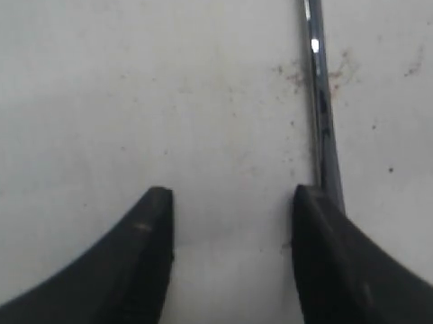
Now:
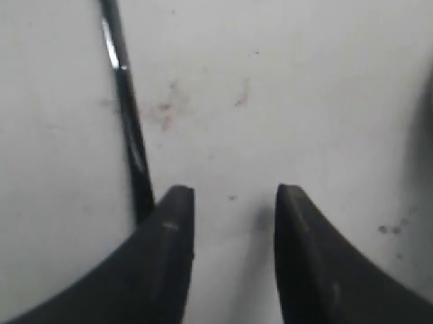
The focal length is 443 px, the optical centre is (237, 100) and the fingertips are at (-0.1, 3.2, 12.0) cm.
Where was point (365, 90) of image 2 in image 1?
out of view
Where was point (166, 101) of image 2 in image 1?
[337, 69]
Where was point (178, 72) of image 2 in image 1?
[352, 40]
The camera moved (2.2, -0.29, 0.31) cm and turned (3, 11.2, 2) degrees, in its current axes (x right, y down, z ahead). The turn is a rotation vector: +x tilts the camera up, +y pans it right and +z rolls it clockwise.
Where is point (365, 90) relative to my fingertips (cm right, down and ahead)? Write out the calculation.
Match in image 1: out of view, so can't triangulate
Depth ≈ 13.8 cm
Right of the camera = (x - centre x) · depth / focal length = (365 - 237) · 13.8 / 443 = 4.0 cm
Down from the camera = (y - centre y) · depth / focal length = (90 - 100) · 13.8 / 443 = -0.3 cm
From the fingertips = (right, down, depth) - fingertips = (4.0, -0.3, 13.8) - (-0.1, 3.2, 12.0) = (4.1, -3.5, 1.8) cm
Is that point where the fingertips would close? no
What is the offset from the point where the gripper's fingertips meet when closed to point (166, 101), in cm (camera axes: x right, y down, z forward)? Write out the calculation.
Match in image 1: (337, 69)
Lens distortion: small
With the camera's turn undone = (337, 69) rotated by (-3, -11.2, -2) degrees = (248, 91)
Parallax in x = 248 - 166 = 82 px
Pixels from centre = 248 - 237 = 11 px
Depth = (focal length · move right - pixels from centre · move ahead) / parallax = (443 · 2.2 - 11 · 0.31) / 82 = (974.6 - 3.41) / 82 = 971.19 / 82 = 11.8 cm
Right of the camera = (x - centre x) · depth / focal length = (166 - 237) · 11.8 / 443 = -1.9 cm
Down from the camera = (y - centre y) · depth / focal length = (101 - 100) · 11.8 / 443 = 0.0 cm
From the fingertips = (right, down, depth) - fingertips = (-1.9, 0.0, 11.8) - (-0.1, 3.2, 12.0) = (-1.8, -3.2, -0.2) cm
Is that point where the fingertips would close? no
